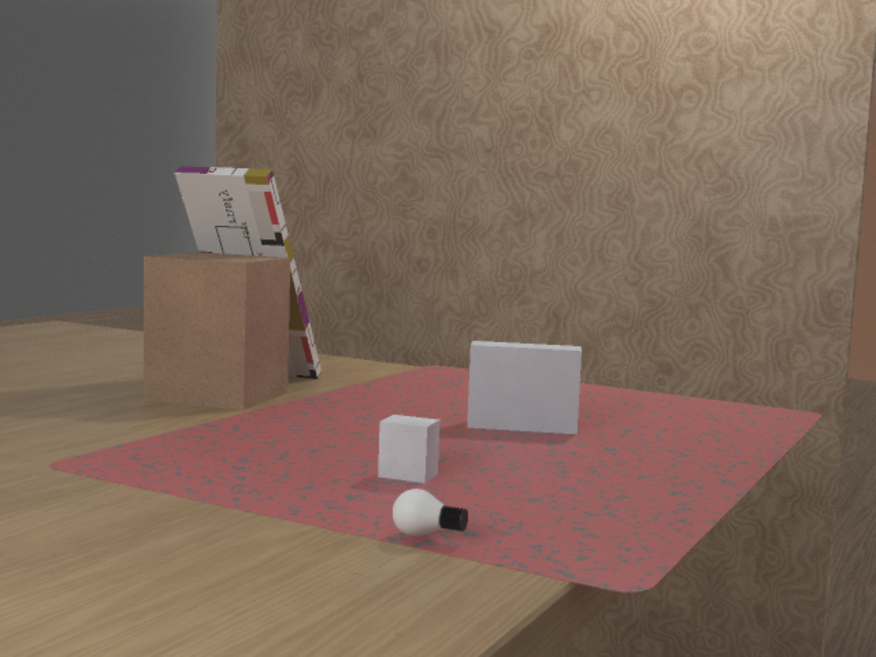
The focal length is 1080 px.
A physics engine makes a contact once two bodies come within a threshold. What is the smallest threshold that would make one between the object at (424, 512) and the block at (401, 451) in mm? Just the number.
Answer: 89
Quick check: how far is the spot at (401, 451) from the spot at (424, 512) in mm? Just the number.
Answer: 119
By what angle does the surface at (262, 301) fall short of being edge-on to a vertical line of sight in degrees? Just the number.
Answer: 0
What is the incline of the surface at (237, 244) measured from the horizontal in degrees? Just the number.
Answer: 58
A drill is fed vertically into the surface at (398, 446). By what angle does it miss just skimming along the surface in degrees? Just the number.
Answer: 0
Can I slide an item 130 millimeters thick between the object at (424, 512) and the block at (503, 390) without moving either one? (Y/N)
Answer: Y
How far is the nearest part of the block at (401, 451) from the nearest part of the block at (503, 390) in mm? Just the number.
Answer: 138
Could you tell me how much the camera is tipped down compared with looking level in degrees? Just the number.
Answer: 7
